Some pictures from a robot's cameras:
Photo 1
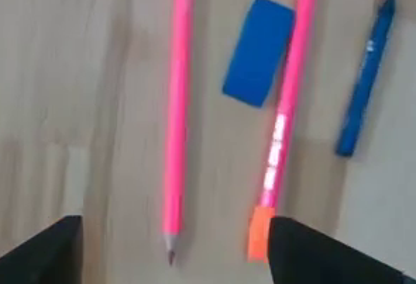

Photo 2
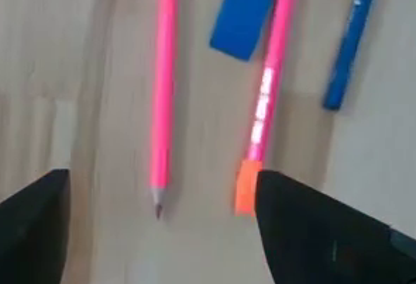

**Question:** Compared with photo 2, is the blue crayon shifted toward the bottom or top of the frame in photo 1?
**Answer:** bottom

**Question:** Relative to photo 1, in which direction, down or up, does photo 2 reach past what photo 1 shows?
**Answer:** down

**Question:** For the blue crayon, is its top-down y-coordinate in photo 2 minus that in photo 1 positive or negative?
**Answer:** negative

